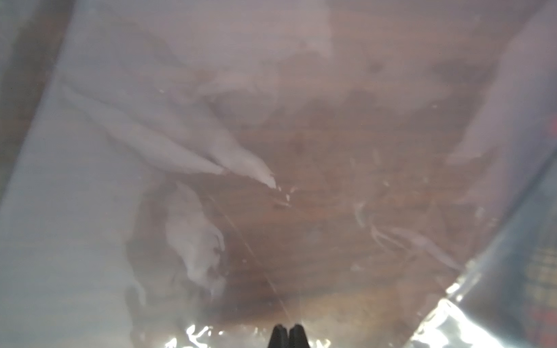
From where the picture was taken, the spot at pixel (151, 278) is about 99 mm away.
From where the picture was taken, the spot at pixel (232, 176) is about 96 mm away.
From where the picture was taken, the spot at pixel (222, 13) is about 93 mm away.
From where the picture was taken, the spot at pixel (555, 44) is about 97 mm away.
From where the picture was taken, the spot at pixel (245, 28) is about 93 mm away.
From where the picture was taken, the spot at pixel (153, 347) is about 100 mm away.
